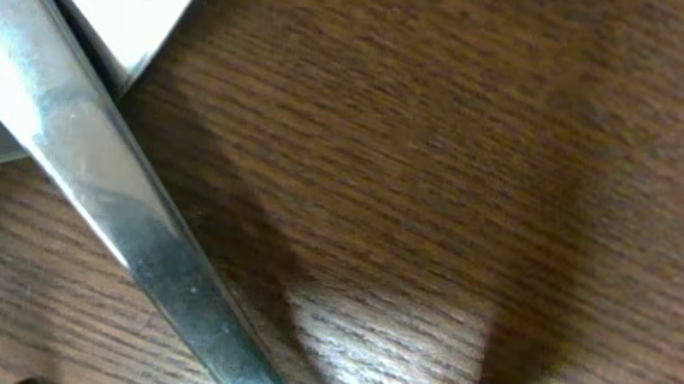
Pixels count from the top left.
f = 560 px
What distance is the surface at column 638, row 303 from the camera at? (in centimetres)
9.8 centimetres.
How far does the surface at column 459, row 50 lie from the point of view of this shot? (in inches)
3.3 inches.
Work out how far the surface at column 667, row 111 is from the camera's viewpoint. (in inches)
3.5 inches.
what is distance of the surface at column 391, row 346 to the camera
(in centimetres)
9.6 centimetres.
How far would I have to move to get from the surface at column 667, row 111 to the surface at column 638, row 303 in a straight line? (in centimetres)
3.1 centimetres.
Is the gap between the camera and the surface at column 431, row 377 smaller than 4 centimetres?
No.
